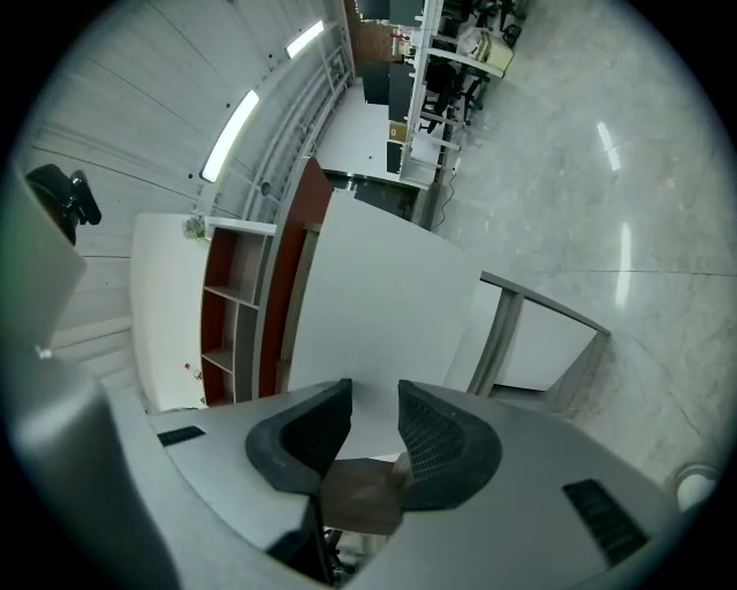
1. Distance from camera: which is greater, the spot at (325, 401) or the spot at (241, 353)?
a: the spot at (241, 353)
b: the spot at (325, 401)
a: the spot at (241, 353)
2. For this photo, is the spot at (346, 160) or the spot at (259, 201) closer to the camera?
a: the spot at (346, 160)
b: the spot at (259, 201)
b: the spot at (259, 201)
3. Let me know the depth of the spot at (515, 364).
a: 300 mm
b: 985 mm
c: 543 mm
a: 300 mm
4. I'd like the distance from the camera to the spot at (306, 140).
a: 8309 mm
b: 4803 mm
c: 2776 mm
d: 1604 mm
c: 2776 mm
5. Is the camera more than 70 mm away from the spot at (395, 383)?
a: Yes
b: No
a: Yes
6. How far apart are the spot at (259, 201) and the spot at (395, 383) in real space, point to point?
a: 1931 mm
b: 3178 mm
b: 3178 mm
